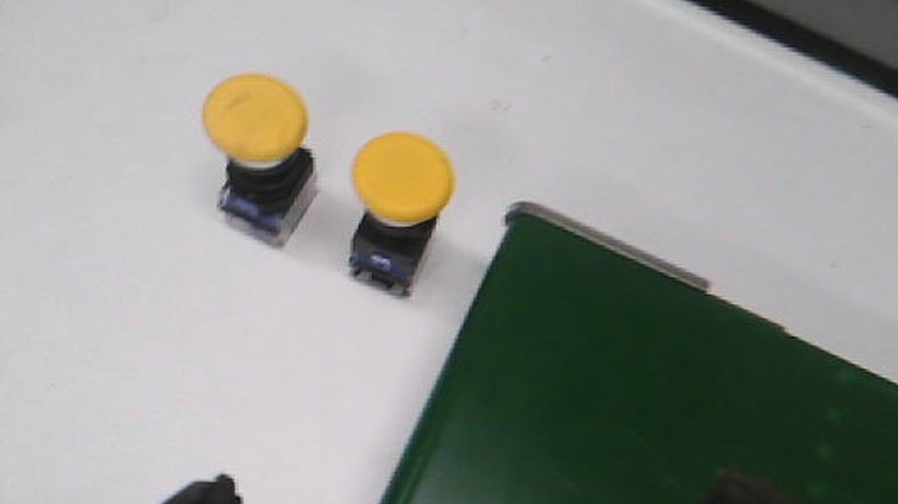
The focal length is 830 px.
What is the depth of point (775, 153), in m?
0.432
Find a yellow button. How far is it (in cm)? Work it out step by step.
Position in the image: (254, 114)
Edges: (203, 117), (306, 117)
Apparent size = 306 - 203 = 103 px
Real size ≈ 3.8 cm
Depth = focal length · real size / apparent size = 830 · 3.8 / 103 = 30.6 cm
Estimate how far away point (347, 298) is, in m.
0.374
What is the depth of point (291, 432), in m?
0.349
